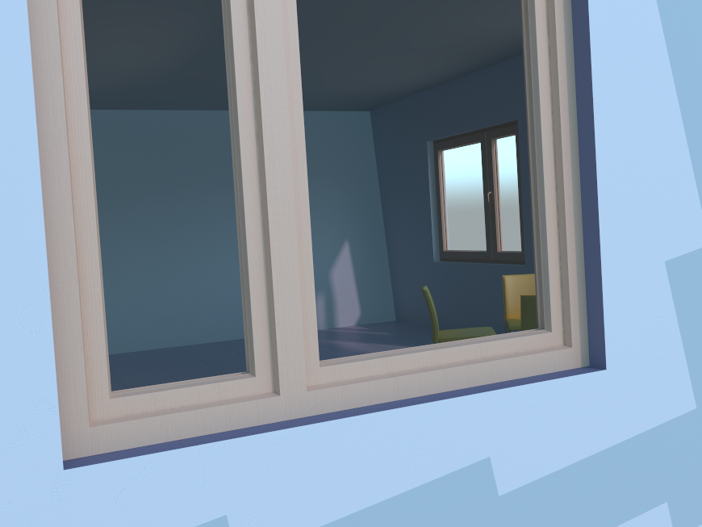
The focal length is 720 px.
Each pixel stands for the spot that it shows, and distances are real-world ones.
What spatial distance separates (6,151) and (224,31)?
60 centimetres

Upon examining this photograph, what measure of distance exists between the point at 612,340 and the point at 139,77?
4.91 meters

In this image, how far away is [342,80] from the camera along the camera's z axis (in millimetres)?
6597

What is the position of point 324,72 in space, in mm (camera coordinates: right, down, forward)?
(-229, -1665, 6194)

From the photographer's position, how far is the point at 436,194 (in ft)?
24.6

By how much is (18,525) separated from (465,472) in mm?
1069

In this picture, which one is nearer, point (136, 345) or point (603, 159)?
point (603, 159)

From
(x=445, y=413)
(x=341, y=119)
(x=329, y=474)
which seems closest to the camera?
(x=329, y=474)

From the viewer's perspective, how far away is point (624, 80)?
6.88 feet

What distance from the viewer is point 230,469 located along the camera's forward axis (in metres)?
1.62

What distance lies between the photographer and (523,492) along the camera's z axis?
1.97 metres

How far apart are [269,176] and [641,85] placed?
1.18 m

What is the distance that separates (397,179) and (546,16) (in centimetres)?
604

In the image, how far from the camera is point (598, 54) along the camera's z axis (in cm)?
205

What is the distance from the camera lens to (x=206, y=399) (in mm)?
1681

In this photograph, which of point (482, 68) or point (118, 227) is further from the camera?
point (118, 227)

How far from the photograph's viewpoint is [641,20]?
6.95ft

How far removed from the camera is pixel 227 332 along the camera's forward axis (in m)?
7.67

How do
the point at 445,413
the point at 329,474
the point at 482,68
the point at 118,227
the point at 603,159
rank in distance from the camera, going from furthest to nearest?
the point at 118,227 → the point at 482,68 → the point at 603,159 → the point at 445,413 → the point at 329,474

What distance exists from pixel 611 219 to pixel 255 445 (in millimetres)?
1200

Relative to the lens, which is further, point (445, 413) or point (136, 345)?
point (136, 345)

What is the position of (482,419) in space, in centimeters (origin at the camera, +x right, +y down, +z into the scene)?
(35, 41, 191)

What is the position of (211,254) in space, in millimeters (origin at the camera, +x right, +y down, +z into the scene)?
(-1491, -95, 7581)
